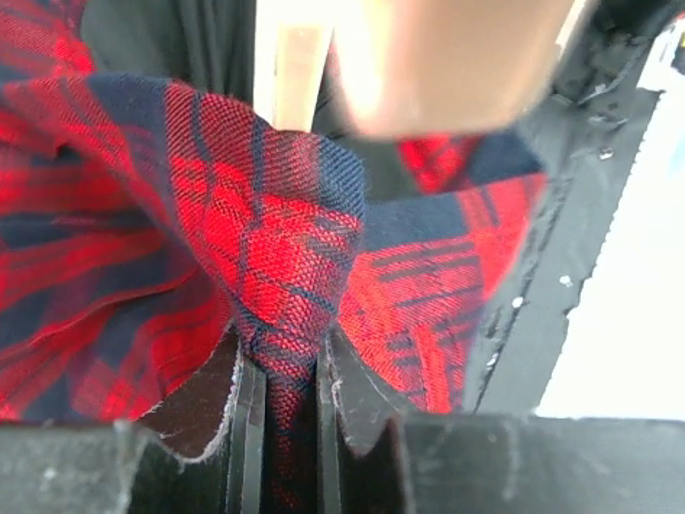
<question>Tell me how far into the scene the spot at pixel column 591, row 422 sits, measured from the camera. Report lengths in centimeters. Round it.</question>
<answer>About 4 centimeters.</answer>
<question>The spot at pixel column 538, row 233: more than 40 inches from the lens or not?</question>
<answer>no</answer>
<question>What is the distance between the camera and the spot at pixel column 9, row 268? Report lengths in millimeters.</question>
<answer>344 millimeters, roughly.</answer>
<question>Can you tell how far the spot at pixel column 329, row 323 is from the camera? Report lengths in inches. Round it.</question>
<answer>Depth: 4 inches.</answer>
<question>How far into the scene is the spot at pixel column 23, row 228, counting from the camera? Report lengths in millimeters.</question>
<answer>Its depth is about 347 millimeters.</answer>
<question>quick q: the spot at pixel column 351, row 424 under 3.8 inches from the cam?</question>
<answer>yes</answer>
